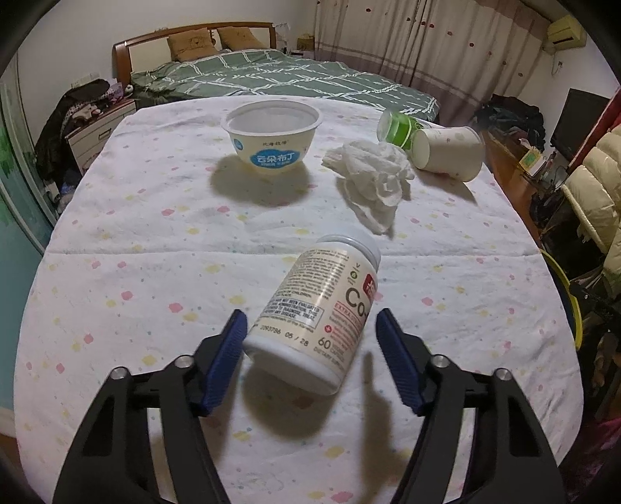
Question: Where in the image can you see the spotted tablecloth? If it isn't there, say "unknown".
Answer: (116, 271)

Question: Let me know whether the green-and-white cup is farther from the camera than 10 cm. Answer yes or no. If it isn't there, say "unknown".
Answer: Yes

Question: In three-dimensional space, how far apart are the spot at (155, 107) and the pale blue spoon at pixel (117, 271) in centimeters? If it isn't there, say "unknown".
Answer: unknown

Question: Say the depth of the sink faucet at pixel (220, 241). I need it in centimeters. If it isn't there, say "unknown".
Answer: unknown

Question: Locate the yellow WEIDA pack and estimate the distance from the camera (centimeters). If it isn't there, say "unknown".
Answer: unknown

Question: Can you see a supplement bottle? Answer yes or no.
Answer: Yes

Question: Do you see a paper cup anywhere? Answer yes or no.
Answer: Yes

